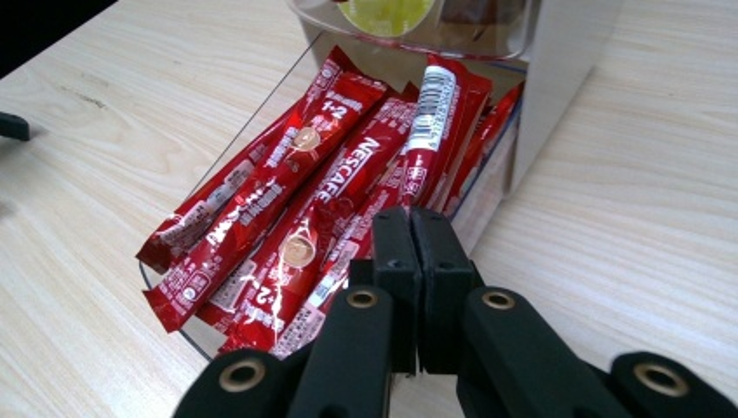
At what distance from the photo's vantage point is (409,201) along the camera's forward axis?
0.363 feet

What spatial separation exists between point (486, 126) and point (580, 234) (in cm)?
9.7

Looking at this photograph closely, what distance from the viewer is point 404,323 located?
0.249ft

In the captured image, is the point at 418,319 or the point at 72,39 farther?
the point at 72,39

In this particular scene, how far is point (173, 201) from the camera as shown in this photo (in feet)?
0.92

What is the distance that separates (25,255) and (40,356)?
96 mm

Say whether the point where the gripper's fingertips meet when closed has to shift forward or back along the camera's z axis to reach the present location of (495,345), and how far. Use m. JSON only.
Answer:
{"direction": "back", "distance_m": 0.055}

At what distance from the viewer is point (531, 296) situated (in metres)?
0.19

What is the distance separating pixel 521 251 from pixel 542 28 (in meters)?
0.12

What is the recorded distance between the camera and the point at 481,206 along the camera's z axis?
173 millimetres

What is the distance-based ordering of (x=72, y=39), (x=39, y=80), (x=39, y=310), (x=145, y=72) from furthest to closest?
(x=72, y=39) → (x=39, y=80) → (x=145, y=72) → (x=39, y=310)

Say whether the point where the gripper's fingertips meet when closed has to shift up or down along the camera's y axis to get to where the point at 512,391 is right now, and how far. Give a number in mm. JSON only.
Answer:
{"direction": "down", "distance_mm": 18}

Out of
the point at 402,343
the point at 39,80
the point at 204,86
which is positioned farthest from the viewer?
the point at 39,80

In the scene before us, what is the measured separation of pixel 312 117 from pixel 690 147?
0.22 metres

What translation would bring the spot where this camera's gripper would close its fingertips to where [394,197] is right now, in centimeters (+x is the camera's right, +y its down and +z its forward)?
(0.2, -1.1, 4.3)

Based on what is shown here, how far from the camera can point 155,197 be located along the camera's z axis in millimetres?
287

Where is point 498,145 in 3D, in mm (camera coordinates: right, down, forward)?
(53, -26, 155)

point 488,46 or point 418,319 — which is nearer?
point 418,319

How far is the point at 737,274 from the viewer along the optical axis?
0.586ft

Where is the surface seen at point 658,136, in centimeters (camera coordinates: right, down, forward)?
(17.6, -4.4, 22.8)

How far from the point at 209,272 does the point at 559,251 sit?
0.17 metres

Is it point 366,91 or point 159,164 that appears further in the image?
point 159,164

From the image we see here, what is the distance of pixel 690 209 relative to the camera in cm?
20.0

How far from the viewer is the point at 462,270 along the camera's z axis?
0.07m

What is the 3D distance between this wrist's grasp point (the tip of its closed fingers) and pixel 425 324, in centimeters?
4.1

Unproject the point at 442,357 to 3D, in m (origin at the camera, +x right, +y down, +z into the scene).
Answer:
(0.015, 0.030, 0.076)

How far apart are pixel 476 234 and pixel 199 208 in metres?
0.13
